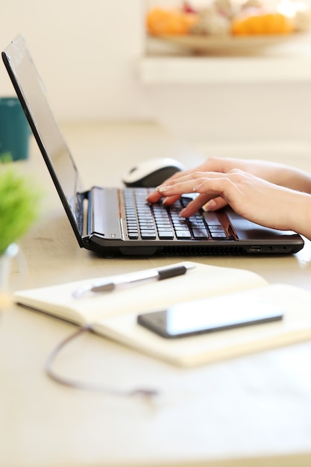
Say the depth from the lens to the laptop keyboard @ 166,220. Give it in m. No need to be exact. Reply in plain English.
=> The laptop keyboard @ 166,220 sits about 1.3 m away.
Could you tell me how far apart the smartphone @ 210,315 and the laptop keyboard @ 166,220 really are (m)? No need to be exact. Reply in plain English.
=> Close to 0.3 m.
